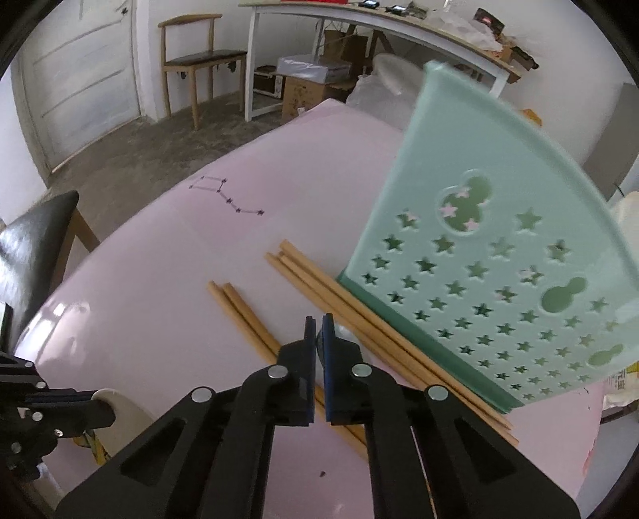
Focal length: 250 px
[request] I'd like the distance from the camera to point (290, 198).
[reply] 8.3 inches.
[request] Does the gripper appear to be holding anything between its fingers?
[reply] No, its fingers are together and don't appear to be holding anything.
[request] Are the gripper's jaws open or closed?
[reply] closed, or nearly so
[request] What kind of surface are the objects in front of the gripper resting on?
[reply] a pale pink tabletop
